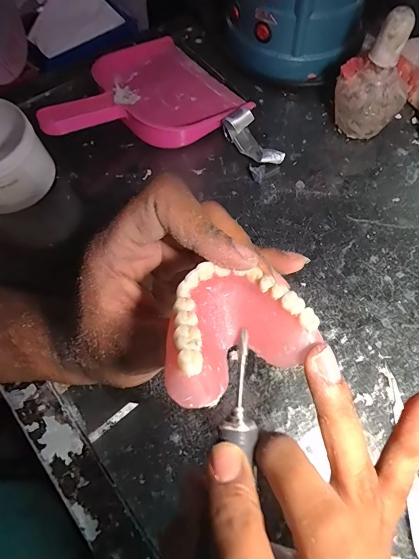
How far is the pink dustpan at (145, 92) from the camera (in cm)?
38.1
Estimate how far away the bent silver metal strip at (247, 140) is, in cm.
37.3
